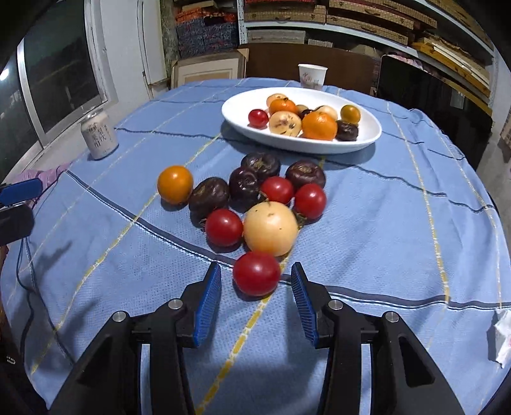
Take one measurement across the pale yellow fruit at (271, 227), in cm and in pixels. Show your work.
True span ≈ 4.0 cm
Opposite edges: (243, 220), (297, 234)
Span in the image = √((297 - 243)² + (234 - 220)²) = 56 px
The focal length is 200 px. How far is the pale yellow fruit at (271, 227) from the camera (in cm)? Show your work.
Depth = focal length × true span / span in the image = 200 × 4.0 / 56 = 14.3 cm
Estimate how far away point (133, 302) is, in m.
0.123
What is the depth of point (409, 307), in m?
0.108
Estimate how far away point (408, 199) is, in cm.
18.2
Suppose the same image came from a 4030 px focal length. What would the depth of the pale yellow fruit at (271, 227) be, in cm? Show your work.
Depth = focal length × true span / span in the image = 4030 × 4.0 / 56 = 287.9 cm
